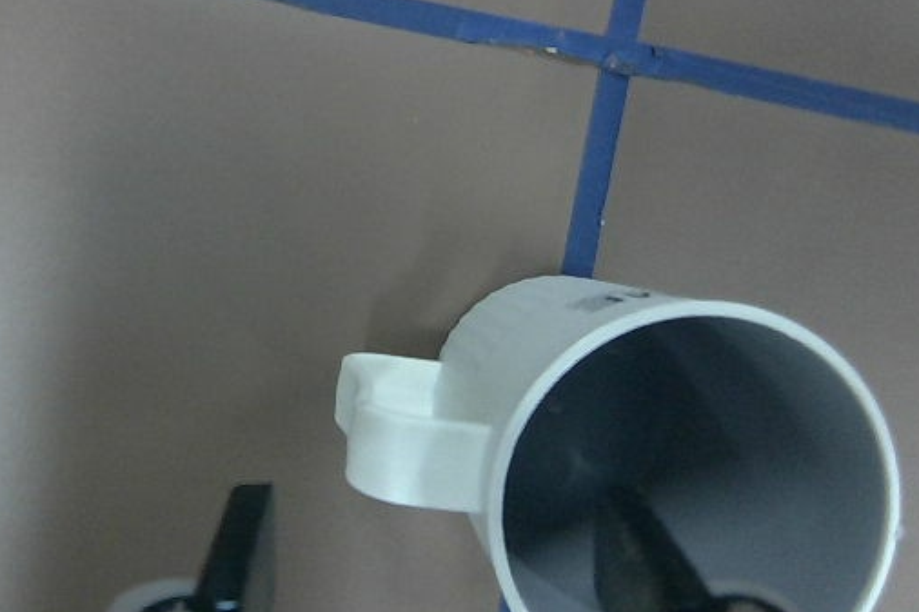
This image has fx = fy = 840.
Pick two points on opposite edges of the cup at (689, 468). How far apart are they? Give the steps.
Actual span ≈ 10.8 cm
Edges: (347, 468), (896, 468)
Apparent span = 896 − 347 = 549 px
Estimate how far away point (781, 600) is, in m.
0.18
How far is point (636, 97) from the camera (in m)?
0.26
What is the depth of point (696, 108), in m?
0.26
